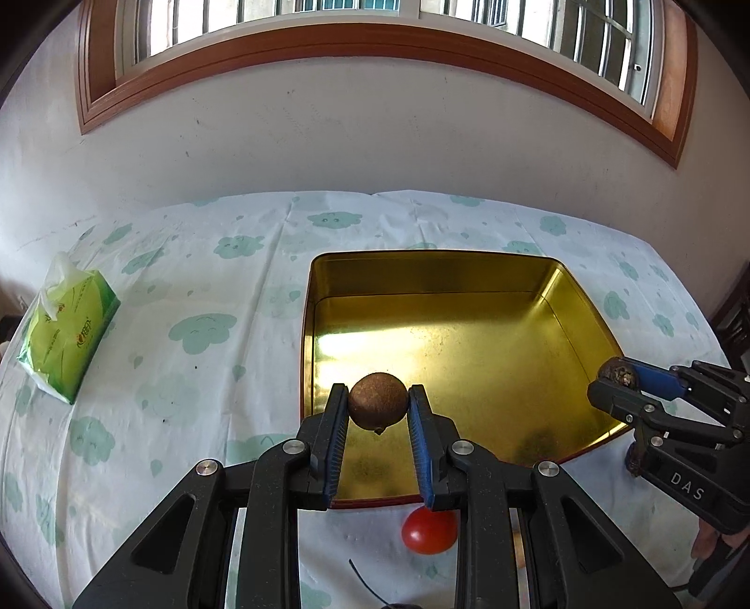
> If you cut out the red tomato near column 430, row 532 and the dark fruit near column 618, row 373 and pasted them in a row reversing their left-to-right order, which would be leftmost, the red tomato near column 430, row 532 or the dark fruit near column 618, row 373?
the dark fruit
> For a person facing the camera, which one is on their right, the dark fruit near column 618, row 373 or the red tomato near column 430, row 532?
the red tomato
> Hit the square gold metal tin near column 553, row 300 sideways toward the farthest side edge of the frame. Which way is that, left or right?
left
